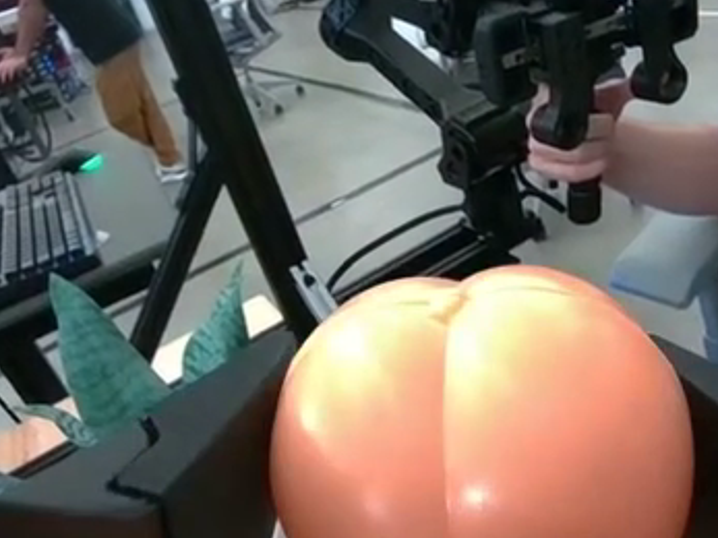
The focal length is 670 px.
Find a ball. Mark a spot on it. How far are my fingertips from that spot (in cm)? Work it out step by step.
Where the fingertips would meet: at (461, 364), depth ≈ 11.0 cm
Ball: at (483, 464), depth ≈ 7.1 cm
Ahead = object depth - fingertip depth = 7.1 - 11.0 = -3.9 cm
Right of the fingertips ≈ -0.1 cm
Down from the fingertips ≈ 0.4 cm
Distance = √(ahead² + right² + down²) = √((-3.9)² + (-0.1)² + 0.4²) = 3.9 cm
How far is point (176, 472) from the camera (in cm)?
6.4
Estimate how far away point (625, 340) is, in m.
0.082
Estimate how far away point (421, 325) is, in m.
0.083
